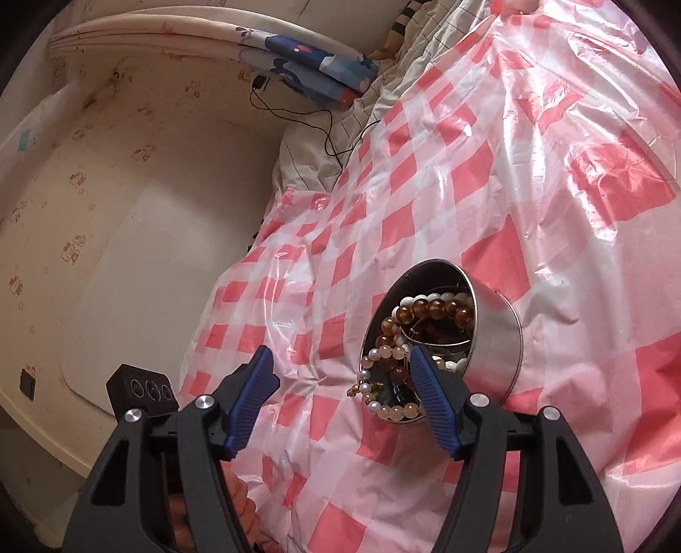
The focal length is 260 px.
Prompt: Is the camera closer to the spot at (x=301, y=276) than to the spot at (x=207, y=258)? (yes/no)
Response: Yes

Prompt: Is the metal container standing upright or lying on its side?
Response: The metal container is lying on its side.

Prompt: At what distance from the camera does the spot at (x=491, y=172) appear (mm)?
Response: 168

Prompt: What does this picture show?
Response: A gripper with two fingers is near a metal container holding strings of beads, on a shiny red and white checked plastic sheet.

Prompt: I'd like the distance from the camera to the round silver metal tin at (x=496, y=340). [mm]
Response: 108

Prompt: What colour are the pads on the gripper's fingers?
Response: Dark blue.

